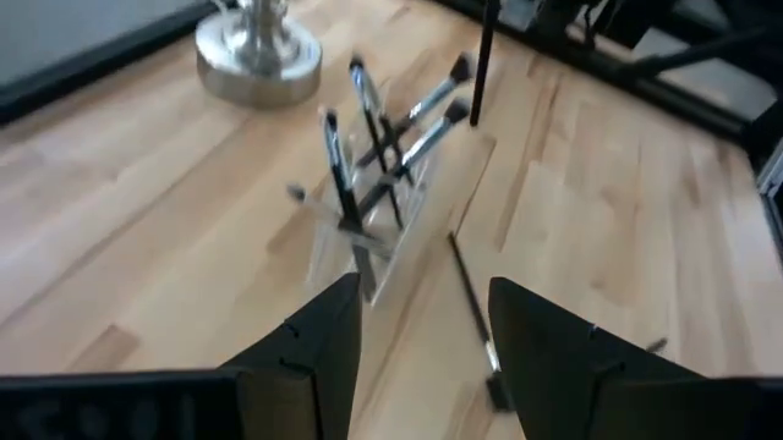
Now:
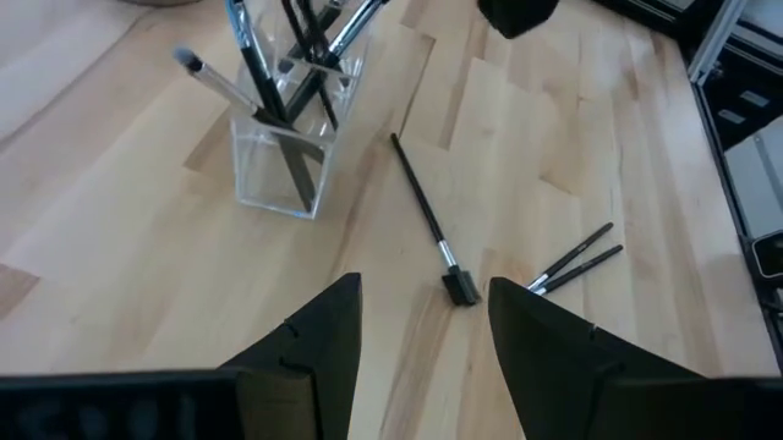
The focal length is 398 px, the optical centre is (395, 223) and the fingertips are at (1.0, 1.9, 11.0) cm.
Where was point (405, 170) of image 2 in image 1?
[459, 268]
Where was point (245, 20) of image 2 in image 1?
[335, 142]
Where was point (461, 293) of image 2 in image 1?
[504, 399]
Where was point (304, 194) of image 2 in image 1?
[366, 287]
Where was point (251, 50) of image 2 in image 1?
[338, 167]
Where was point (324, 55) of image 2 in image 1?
[396, 163]
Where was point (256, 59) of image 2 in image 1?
[341, 173]
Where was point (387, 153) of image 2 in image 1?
[444, 249]
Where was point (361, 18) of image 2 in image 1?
[433, 135]
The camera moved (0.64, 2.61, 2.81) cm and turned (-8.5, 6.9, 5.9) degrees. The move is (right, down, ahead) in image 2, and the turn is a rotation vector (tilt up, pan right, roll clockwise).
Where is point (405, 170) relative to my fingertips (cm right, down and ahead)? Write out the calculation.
In image 1: (459, 268)
Lens distortion: small
With the camera's turn undone = (459, 268) rotated by (8.5, -6.9, -5.9) degrees = (412, 204)
Disparity in y = 204 - 170 = 34 px
Pixels from centre = 204 - 223 = -19 px
Depth = (focal length * move down - pixels from centre * move ahead) / disparity = (398 * 2.61 - (-19) * 2.81) / 34 = (1038.78 - (-53.39)) / 34 = 1092.17 / 34 = 32.1 cm
Right of the camera = (x - centre x) * depth / focal length = (405 - 395) * 32.1 / 398 = 0.8 cm
Down from the camera = (y - centre y) * depth / focal length = (170 - 223) * 32.1 / 398 = -4.3 cm
From the fingertips = (right, down, depth) - fingertips = (0.8, -4.3, 32.1) - (1.0, 1.9, 11.0) = (-0.2, -6.2, 21.1) cm
Between the fingers? no
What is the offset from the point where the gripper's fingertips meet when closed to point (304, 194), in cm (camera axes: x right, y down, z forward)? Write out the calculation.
In image 1: (366, 287)
Lens distortion: small
With the camera's turn undone = (366, 287) rotated by (8.5, -6.9, -5.9) degrees = (322, 233)
Disparity in y = 233 - 194 = 39 px
Pixels from centre = 233 - 223 = 10 px
Depth = (focal length * move down - pixels from centre * move ahead) / disparity = (398 * 2.61 - 10 * 2.81) / 39 = (1038.78 - 28.1) / 39 = 1010.68 / 39 = 25.9 cm
Right of the camera = (x - centre x) * depth / focal length = (304 - 395) * 25.9 / 398 = -5.9 cm
Down from the camera = (y - centre y) * depth / focal length = (194 - 223) * 25.9 / 398 = -1.9 cm
From the fingertips = (right, down, depth) - fingertips = (-5.9, -1.9, 25.9) - (1.0, 1.9, 11.0) = (-6.9, -3.8, 14.9) cm
Between the fingers? no
